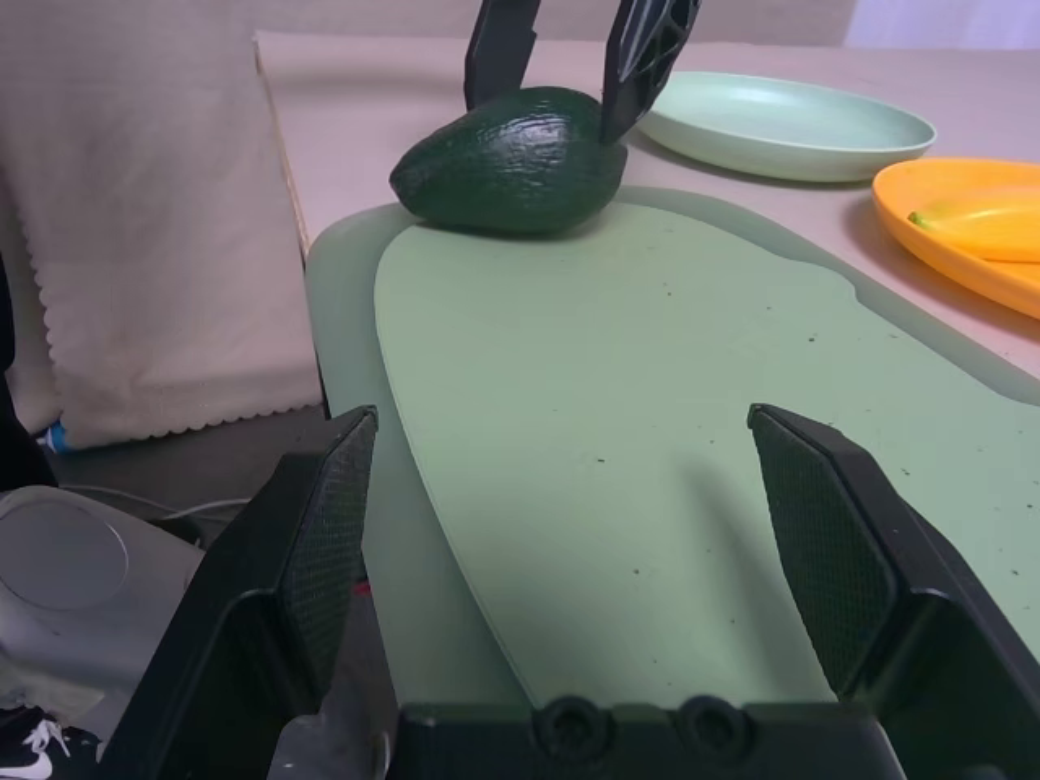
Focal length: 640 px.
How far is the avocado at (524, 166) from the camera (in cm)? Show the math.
Real span ≈ 7.8 cm
Edges: (423, 217), (598, 130)
Span in pixels = √((598 - 423)² + (217 - 130)²) = 195 px
Distance from the camera = focal length · real span / span in pixels = 640 · 7.8 / 195 = 25.6 cm
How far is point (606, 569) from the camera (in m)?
0.138
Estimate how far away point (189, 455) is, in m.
1.142
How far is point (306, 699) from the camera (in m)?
0.088
